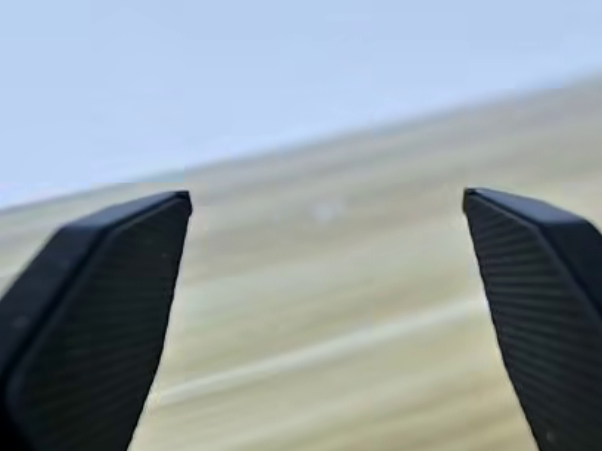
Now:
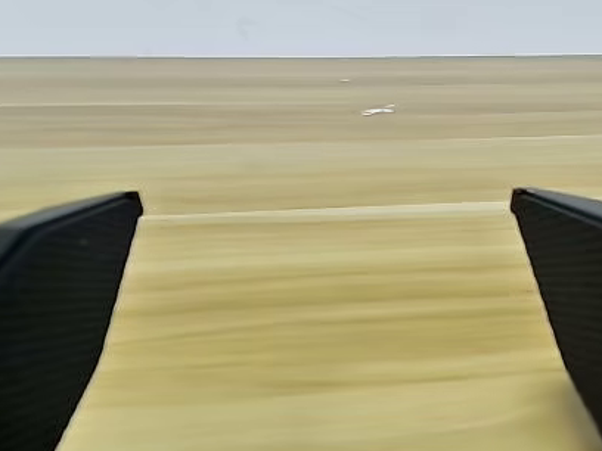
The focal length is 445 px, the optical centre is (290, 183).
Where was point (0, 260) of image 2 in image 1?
on the gripper
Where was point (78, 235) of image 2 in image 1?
on the gripper
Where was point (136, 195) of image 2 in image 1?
on the gripper
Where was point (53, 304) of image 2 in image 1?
on the gripper
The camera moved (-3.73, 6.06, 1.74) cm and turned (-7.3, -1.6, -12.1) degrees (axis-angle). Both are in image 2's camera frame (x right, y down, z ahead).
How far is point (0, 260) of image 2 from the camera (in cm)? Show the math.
Same point in image 1: it moves with the camera, so can't triangulate
Depth by eye: about 6.1 cm
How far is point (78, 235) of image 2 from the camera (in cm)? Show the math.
Same point in image 1: it moves with the camera, so can't triangulate
Depth by eye: about 7.6 cm
